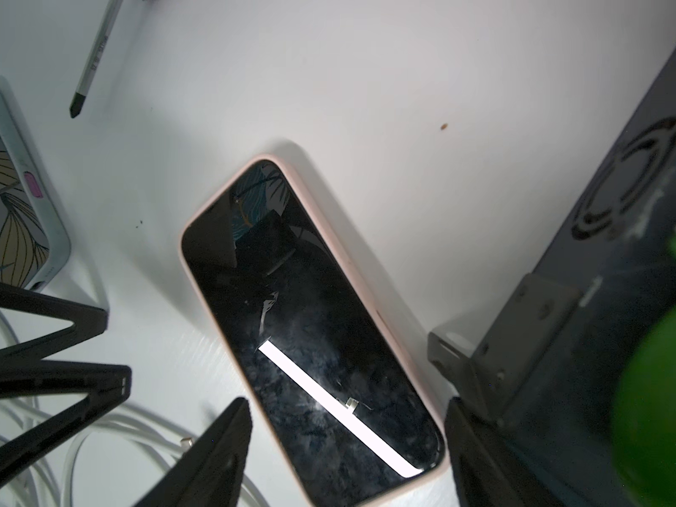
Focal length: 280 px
Question: Compute the depth of pixel column 290, row 324 in camera coordinates. Answer in centimeters. A rough figure will do.
Answer: Roughly 13 centimetres.

Question: Compute the depth of the pink phone located at column 312, row 316 in camera coordinates. Answer in centimeters. A rough figure will do.
Answer: Roughly 13 centimetres.

Question: Compute the depth of pixel column 53, row 445 in camera coordinates. Answer in centimeters. A rough figure will do.
Answer: Roughly 13 centimetres.

Question: Compute the depth of pixel column 310, row 42 in camera coordinates. Answer in centimeters. A rough figure will do.
Answer: Roughly 14 centimetres.

Question: Compute the depth of pixel column 400, row 209 in camera coordinates. Answer in centimeters. A rough figure will do.
Answer: Roughly 13 centimetres.

Question: Compute the depth of pixel column 643, row 374 in camera coordinates. Answer in centimeters. A rough figure will do.
Answer: Roughly 6 centimetres.

